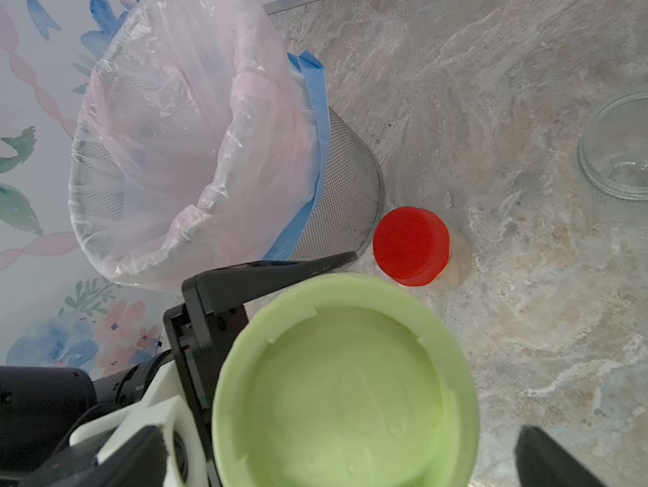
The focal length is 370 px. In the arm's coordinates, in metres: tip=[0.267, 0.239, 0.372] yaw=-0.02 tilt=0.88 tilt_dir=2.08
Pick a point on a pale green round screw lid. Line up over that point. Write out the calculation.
Pale green round screw lid: pixel (347, 418)
Where the gripper would land: (376, 433)
Error right in the picture: about -0.008 m
Error up in the picture: about 0.003 m
Picture right, in the arm's axes = (cos(yaw), sin(yaw)) = (cos(-0.02), sin(-0.02)) = (1.000, -0.020)
Picture up, in the arm's axes = (-sin(yaw), cos(yaw)) = (0.020, 1.000)
Move = error right * picture right + error up * picture up = -0.008 * (1.000, -0.020) + 0.003 * (0.020, 1.000) = (-0.008, 0.003) m
New position = tip + move = (0.267, 0.239) + (-0.008, 0.003) = (0.259, 0.242) m
Length of the move = sqrt((-0.008)^2 + 0.003^2) = 0.009 m
Already lined up (within 0.02 m)? 0.009 < 0.02, so yes
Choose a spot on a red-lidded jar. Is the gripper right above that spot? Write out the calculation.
Red-lidded jar: pixel (410, 245)
Where the gripper would land: (376, 433)
Error right in the picture: about -0.070 m (measured parallel to the ground, though from here the point appears right of the landing spot)
Error up in the picture: about 0.105 m
Picture right, in the arm's axes = (cos(yaw), sin(yaw)) = (cos(-0.02), sin(-0.02)) = (1.000, -0.020)
Picture up, in the arm's axes = (-sin(yaw), cos(yaw)) = (0.020, 1.000)
Move = error right * picture right + error up * picture up = -0.070 * (1.000, -0.020) + 0.105 * (0.020, 1.000) = (-0.068, 0.106) m
New position = tip + move = (0.267, 0.239) + (-0.068, 0.106) = (0.199, 0.345) m
Length of the move = sqrt((-0.068)^2 + 0.106^2) = 0.126 m
Lined up (within 0.02 m)? 0.126 >= 0.02, so no
